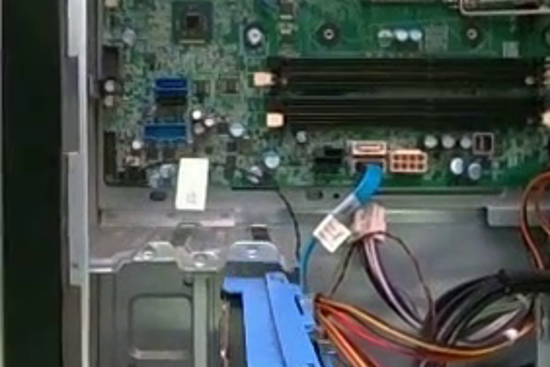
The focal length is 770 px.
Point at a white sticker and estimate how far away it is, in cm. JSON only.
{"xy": [196, 170], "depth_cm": 35.1}
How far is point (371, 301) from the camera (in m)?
0.414
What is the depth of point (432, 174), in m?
0.406
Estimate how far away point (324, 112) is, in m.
0.400
